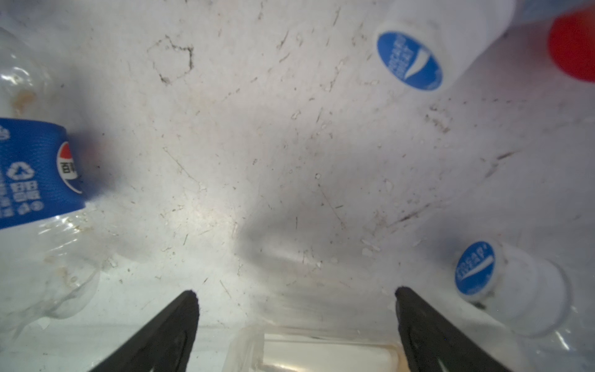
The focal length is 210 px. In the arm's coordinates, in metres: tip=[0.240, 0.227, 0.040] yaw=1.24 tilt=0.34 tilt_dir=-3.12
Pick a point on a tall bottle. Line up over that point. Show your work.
Tall bottle: pixel (46, 172)
Spot straight below the gripper: (300, 267)
Offset right in the image ≈ -0.117 m
Offset up in the image ≈ 0.053 m
Image right, in the arm's axes = (cos(yaw), sin(yaw)) = (cos(1.24), sin(1.24)) = (0.325, 0.946)
Image up, in the arm's axes = (-sin(yaw), cos(yaw)) = (-0.946, 0.325)
Move = offset right · image right + offset up · image up = -0.117 · (0.325, 0.946) + 0.053 · (-0.946, 0.325) = (-0.088, -0.093) m
Target = tip + move = (0.240, 0.227) + (-0.088, -0.093) = (0.152, 0.134) m
Distance to move = √((-0.088)² + (-0.093)²) = 0.128 m
Lined up before the move (within 0.02 m)? 0.128 ≥ 0.02, so no
